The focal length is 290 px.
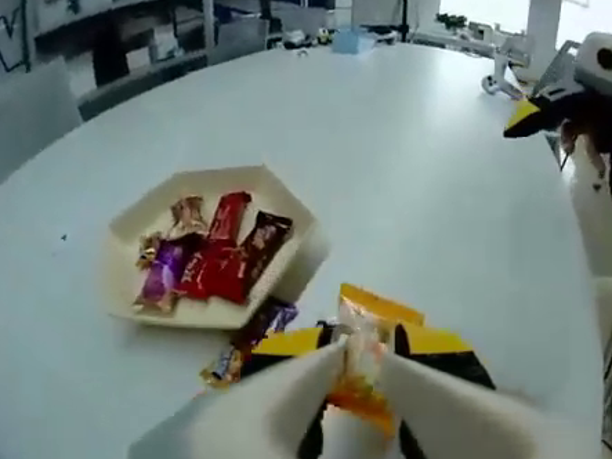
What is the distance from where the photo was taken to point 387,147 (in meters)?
0.407

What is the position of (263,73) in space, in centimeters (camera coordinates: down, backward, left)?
(-49.0, -83.8, 15.5)

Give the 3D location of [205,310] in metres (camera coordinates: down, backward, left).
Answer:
(0.065, -0.219, 0.082)

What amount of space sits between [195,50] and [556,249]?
8.334 feet

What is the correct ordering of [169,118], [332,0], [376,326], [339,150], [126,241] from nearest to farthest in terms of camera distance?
1. [376,326]
2. [126,241]
3. [339,150]
4. [169,118]
5. [332,0]

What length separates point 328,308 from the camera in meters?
0.220

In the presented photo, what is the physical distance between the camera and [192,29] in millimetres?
2179

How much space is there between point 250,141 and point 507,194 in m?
0.385

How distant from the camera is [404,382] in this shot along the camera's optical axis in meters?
0.082

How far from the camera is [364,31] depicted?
4.555ft

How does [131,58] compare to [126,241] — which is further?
[131,58]

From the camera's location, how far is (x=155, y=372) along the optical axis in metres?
0.183

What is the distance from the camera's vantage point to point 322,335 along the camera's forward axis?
108mm

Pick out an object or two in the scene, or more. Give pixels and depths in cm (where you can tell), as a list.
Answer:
- orange-and-clear wrapped candy (358, 361)
- cream hexagonal tray (137, 292): 22.2 cm

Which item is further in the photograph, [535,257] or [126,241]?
[126,241]

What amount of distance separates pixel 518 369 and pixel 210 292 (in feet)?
0.801

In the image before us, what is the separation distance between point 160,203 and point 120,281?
0.357 feet

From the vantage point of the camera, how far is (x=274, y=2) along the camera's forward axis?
9.221 feet
